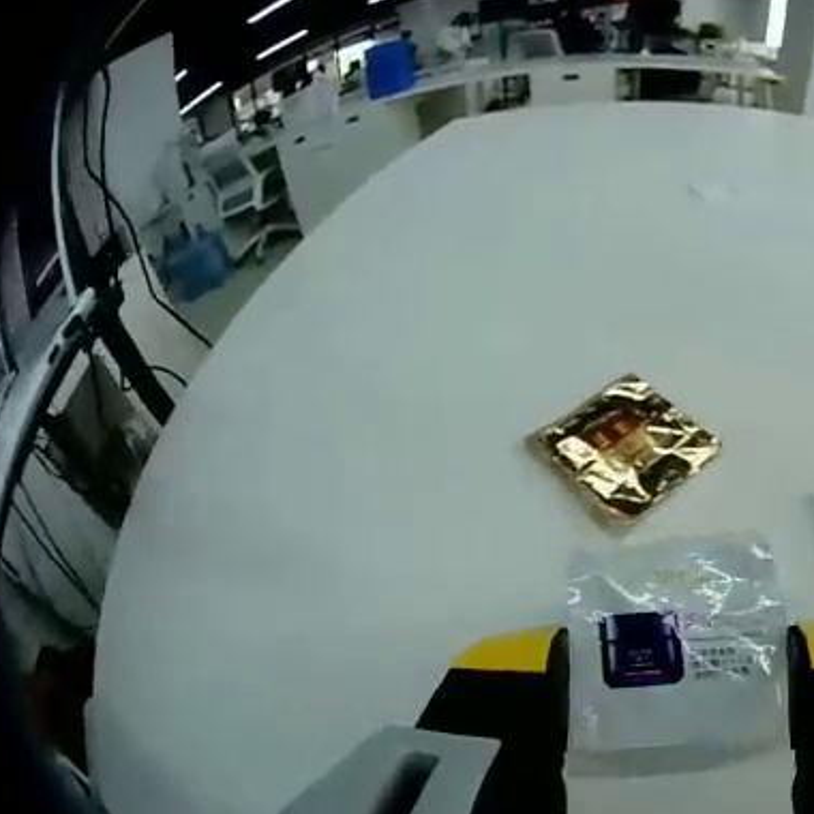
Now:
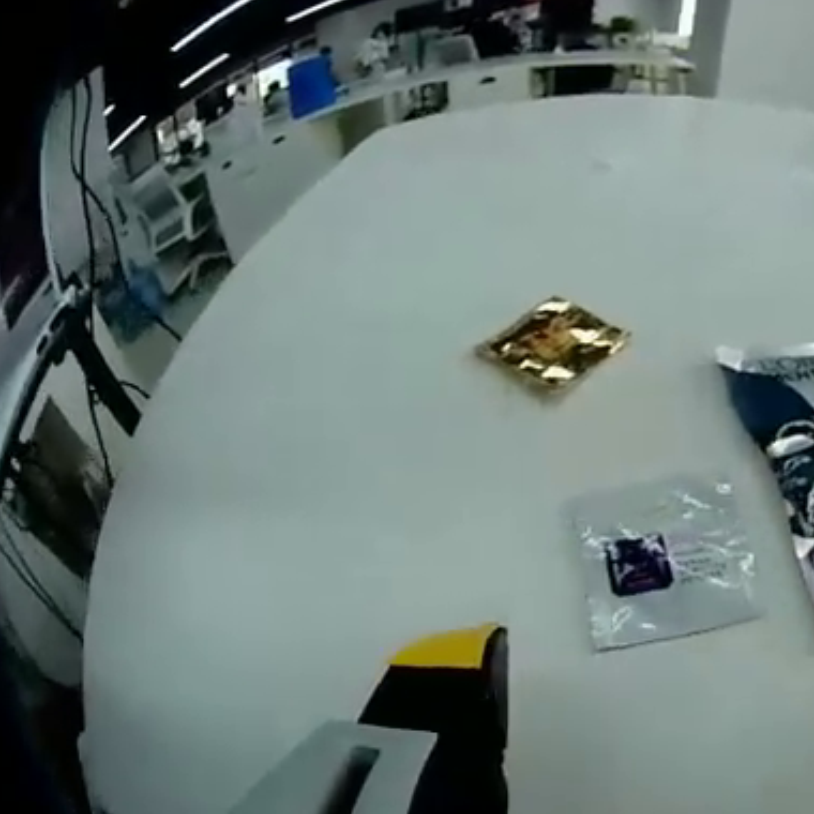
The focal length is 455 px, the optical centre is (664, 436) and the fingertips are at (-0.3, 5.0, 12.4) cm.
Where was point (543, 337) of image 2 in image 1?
[615, 435]
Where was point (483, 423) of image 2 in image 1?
[535, 542]
